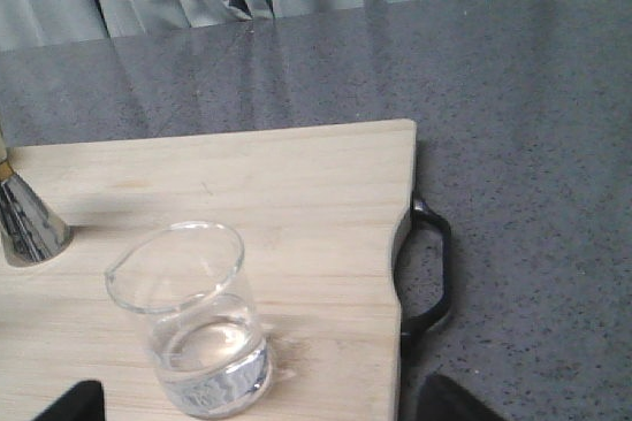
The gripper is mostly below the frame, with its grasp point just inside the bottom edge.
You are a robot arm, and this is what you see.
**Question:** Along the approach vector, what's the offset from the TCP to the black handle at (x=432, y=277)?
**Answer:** Around 0.156m

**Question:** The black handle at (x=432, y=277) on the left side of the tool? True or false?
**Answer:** False

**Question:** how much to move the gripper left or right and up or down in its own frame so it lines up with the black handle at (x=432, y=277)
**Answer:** Right by 0.082m, down by 0.032m

